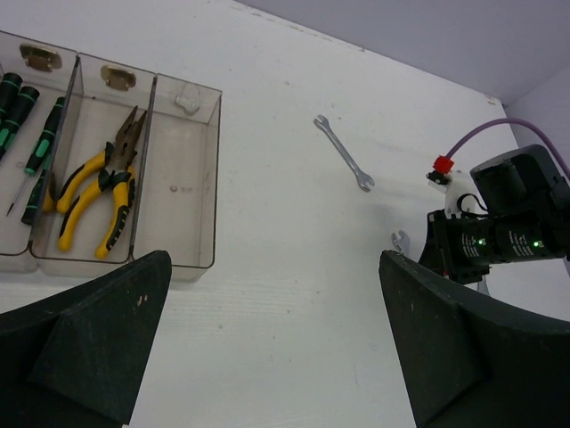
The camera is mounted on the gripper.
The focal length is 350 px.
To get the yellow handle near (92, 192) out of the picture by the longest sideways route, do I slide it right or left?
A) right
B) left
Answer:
A
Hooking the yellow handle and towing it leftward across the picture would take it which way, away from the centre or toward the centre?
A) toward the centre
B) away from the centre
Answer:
B
